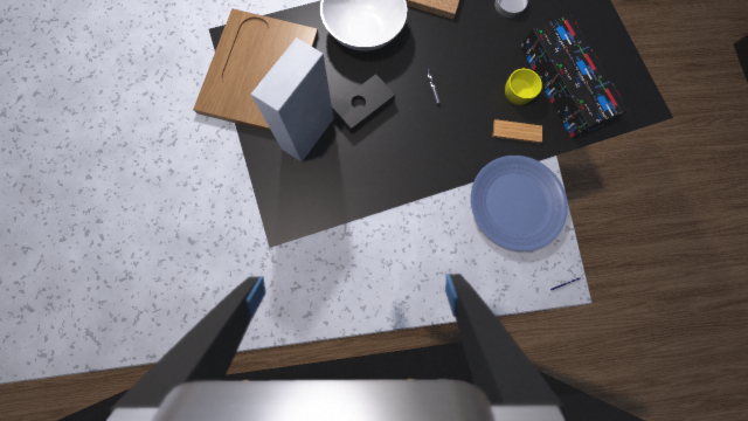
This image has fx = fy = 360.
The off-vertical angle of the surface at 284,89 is 89 degrees.
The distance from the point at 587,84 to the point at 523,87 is 9.1 cm.
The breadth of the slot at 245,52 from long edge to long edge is 4.9 cm.
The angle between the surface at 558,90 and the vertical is 0 degrees.
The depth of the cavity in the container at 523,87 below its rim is 2.3 cm.
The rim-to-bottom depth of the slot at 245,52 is 0.4 cm.
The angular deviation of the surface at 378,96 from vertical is 90 degrees.
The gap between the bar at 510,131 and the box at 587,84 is 3.7 cm.
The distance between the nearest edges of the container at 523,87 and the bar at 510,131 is 3.2 cm.
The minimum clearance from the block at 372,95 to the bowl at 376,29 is 3.6 cm.
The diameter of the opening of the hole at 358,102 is 2.3 cm.
